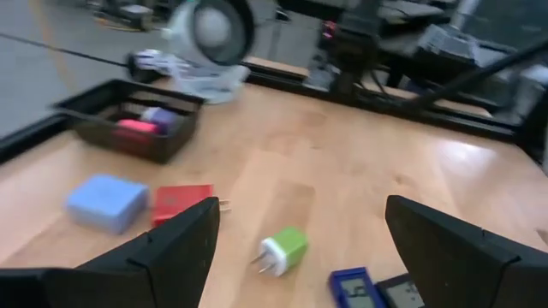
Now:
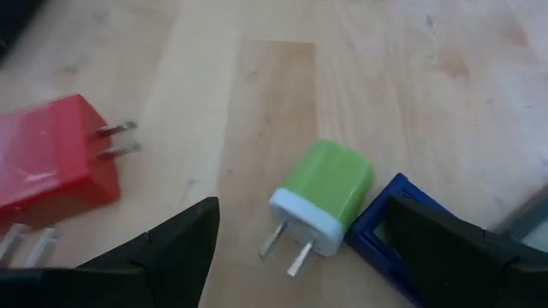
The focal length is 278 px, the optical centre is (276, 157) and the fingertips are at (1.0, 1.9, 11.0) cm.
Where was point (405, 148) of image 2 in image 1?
[346, 246]
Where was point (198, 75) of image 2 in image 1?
[255, 189]
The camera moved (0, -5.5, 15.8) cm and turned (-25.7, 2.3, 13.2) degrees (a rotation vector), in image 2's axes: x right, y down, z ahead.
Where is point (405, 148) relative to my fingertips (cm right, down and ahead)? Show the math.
Same point in image 1: (346, 246)
Lens distortion: small
Without the rotation = (346, 246) rotated by (25.7, -2.3, -13.2) degrees = (336, 103)
Shift in x = 336 − 405 = -69 px
Pixels from centre = 336 − 276 = 60 px
Depth = (focal length × move right − pixels from centre × move ahead) / shift = (278 × 0 − 60 × 15.8) / (-69) = (0 − 948) / (-69) = -948 / (-69) = 13.7 cm
Right of the camera = (x − centre x) × depth / focal length = (405 − 276) × 13.7 / 278 = 6.4 cm
Down from the camera = (y − centre y) × depth / focal length = (148 − 157) × 13.7 / 278 = -0.4 cm
Offset = (right, down, depth) − fingertips = (6.4, -0.4, 13.7) − (1.0, 1.9, 11.0) = (5.4, -2.3, 2.7) cm
Between the fingers? no
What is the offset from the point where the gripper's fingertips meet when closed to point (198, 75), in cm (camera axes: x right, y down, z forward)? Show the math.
Same point in image 1: (255, 189)
Lens distortion: small
Without the rotation = (255, 189) rotated by (25.7, -2.3, -13.2) degrees = (236, 67)
Shift in x = 236 − 198 = 38 px
Pixels from centre = 236 − 276 = -40 px
Depth = (focal length × move right − pixels from centre × move ahead) / shift = (278 × 0 − (-40) × 15.8) / 38 = (0 − (-632)) / 38 = 632 / 38 = 16.6 cm
Right of the camera = (x − centre x) × depth / focal length = (198 − 276) × 16.6 / 278 = -4.7 cm
Down from the camera = (y − centre y) × depth / focal length = (75 − 157) × 16.6 / 278 = -4.9 cm
Offset = (right, down, depth) − fingertips = (-4.7, -4.9, 16.6) − (1.0, 1.9, 11.0) = (-5.7, -6.8, 5.6) cm
Between the fingers? no
